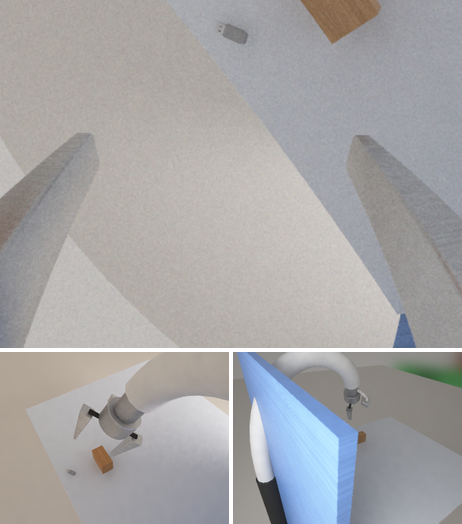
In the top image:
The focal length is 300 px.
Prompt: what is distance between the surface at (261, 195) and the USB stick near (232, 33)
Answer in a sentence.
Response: The segment joining the surface at (261, 195) and the USB stick near (232, 33) has a length of 116.7 cm.

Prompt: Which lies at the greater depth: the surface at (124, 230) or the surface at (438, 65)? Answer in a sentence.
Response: Between the surface at (124, 230) and the surface at (438, 65), the more distant from the lens is the surface at (124, 230).

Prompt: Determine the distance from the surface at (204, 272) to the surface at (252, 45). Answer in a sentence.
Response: The estimated distance from the surface at (252, 45) to the surface at (204, 272) is 209.8 cm.

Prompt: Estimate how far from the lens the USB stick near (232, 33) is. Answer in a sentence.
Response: The camera sees the USB stick near (232, 33) at a depth of 29.3 cm.

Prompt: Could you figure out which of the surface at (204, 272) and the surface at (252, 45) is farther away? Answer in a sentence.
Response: Looking at the surface at (204, 272) and the surface at (252, 45), the one further back is the surface at (204, 272).

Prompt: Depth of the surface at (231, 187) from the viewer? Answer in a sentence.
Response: The image puts the surface at (231, 187) at a depth of 150.3 cm.

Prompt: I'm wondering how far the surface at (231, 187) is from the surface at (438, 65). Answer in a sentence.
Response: A string stretched from the surface at (438, 65) to the surface at (231, 187) would measure 130.9 cm.

